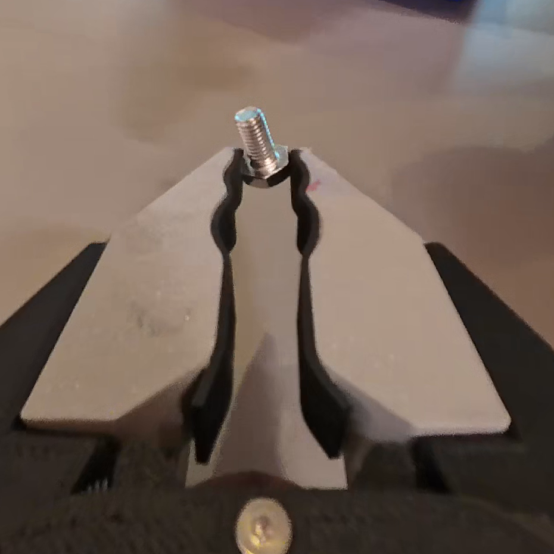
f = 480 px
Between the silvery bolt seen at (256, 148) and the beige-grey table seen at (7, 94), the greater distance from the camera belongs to the beige-grey table.
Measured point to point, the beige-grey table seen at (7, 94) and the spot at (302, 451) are 23 cm apart.
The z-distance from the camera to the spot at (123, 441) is 7 cm.
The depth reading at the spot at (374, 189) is 25 cm.
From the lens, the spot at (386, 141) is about 26 cm away.
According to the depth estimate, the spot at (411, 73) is 30 cm from the camera.
